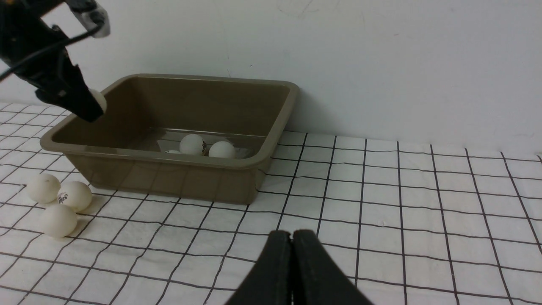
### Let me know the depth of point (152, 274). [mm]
417

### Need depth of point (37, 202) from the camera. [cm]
54.2

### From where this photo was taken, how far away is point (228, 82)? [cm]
60.0

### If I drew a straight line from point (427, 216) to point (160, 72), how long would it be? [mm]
475

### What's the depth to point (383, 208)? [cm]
48.5

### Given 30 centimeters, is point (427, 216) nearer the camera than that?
Nope.

